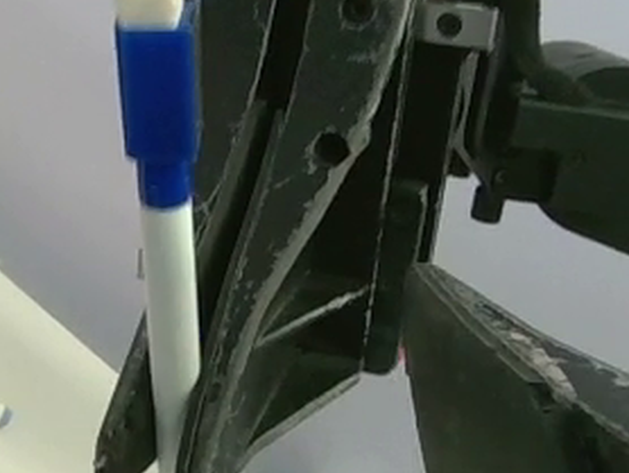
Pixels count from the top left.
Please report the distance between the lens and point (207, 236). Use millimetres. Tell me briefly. Estimated at 187 millimeters.
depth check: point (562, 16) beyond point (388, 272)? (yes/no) Yes
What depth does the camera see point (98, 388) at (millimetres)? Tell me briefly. It's roughly 622 millimeters from the lens.
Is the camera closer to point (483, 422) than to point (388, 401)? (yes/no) Yes
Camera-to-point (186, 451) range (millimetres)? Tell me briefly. 169 millimeters or so.
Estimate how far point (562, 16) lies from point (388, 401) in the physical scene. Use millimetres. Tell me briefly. Around 315 millimeters, point to point.
